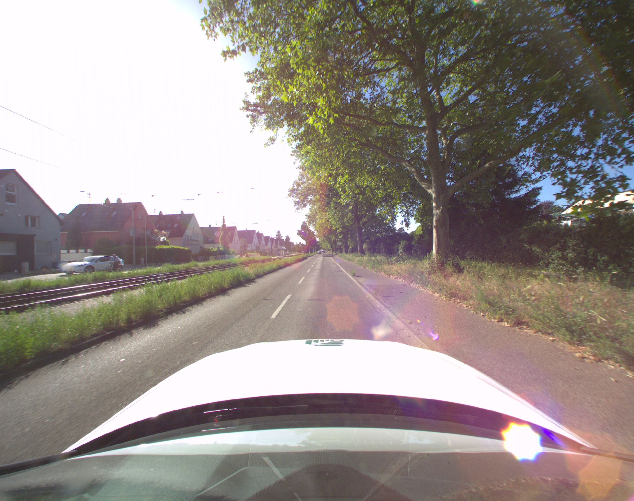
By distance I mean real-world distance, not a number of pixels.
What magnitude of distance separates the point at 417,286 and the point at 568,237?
6.89 metres

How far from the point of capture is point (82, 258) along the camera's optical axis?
1269 inches

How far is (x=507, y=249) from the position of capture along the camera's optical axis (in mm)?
12962

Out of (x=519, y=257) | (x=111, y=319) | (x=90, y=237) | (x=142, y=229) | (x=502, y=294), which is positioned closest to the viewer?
(x=111, y=319)

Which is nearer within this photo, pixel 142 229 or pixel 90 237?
pixel 90 237

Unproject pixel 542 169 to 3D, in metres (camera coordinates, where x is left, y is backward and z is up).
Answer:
(-4.07, -4.38, 1.44)

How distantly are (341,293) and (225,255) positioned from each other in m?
55.4

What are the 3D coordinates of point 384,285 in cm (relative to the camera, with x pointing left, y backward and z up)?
(-258, -963, -147)

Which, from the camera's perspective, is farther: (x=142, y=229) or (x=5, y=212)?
(x=142, y=229)

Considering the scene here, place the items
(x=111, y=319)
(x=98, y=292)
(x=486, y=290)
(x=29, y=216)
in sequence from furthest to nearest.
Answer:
(x=29, y=216) → (x=98, y=292) → (x=486, y=290) → (x=111, y=319)

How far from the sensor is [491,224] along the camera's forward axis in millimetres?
14283

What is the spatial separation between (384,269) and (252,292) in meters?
8.13

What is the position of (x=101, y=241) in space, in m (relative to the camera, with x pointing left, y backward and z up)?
(33.01, -35.61, 1.21)

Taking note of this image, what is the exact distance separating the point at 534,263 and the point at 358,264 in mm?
13350

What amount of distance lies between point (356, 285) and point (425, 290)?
10.7 ft

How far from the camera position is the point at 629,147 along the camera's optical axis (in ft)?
12.1

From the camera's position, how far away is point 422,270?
958 centimetres

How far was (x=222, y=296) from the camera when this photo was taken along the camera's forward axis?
28.2ft

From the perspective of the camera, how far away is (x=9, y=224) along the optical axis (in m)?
23.0

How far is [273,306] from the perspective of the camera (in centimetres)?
688

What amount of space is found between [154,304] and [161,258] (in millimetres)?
36024

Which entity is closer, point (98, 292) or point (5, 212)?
point (98, 292)

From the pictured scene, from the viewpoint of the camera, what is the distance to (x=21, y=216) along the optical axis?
24.0 m
